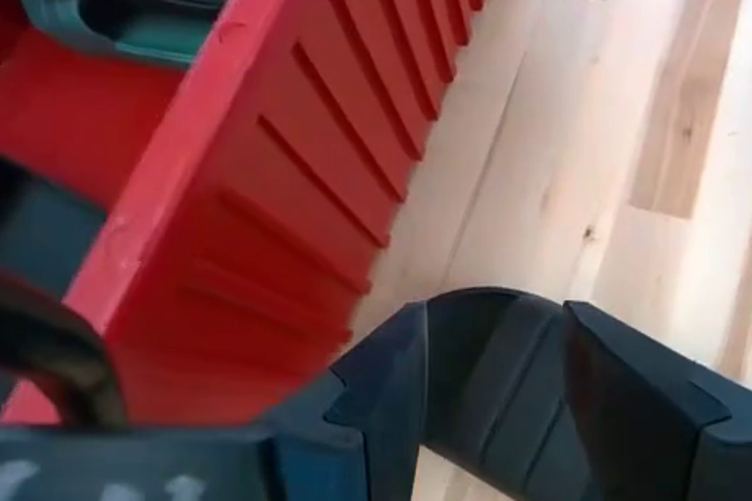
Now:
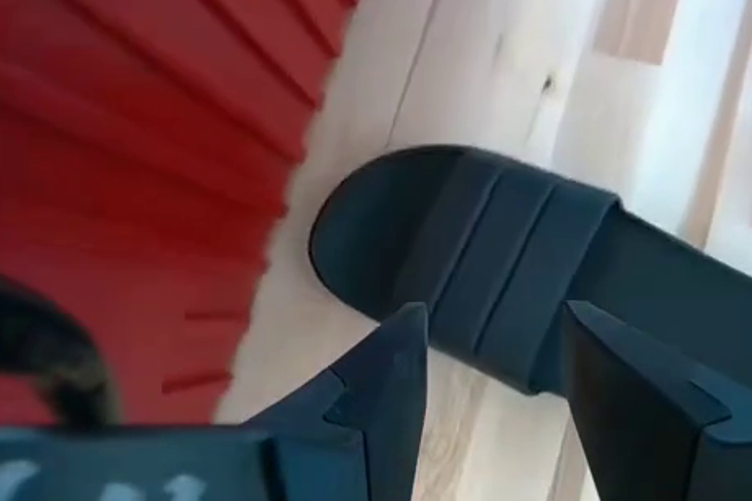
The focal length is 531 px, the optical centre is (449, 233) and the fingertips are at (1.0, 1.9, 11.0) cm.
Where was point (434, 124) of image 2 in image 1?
[487, 268]
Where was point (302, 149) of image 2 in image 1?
[368, 282]
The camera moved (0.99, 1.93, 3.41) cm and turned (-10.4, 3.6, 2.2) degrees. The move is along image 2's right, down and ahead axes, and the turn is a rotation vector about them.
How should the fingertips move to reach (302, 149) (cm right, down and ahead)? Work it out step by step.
Match in image 1: (368, 282)
Lens distortion: small
Without the rotation = (368, 282) rotated by (10.4, -3.6, -2.2) degrees = (334, 189)
Parallax in y = 189 - 149 = 40 px
Pixels from centre = 189 - 233 = -44 px
Depth = (focal length * move down - pixels from centre * move ahead) / parallax = (531 * 1.93 - (-44) * 3.41) / 40 = (1024.83 - (-150.04)) / 40 = 1174.87 / 40 = 29.4 cm
Right of the camera = (x - centre x) * depth / focal length = (302 - 449) * 29.4 / 531 = -8.1 cm
Down from the camera = (y - centre y) * depth / focal length = (149 - 233) * 29.4 / 531 = -4.7 cm
Offset = (right, down, depth) - fingertips = (-8.1, -4.7, 29.4) - (1.0, 1.9, 11.0) = (-9.1, -6.6, 18.4) cm
Would the fingertips close on that exact spot? no
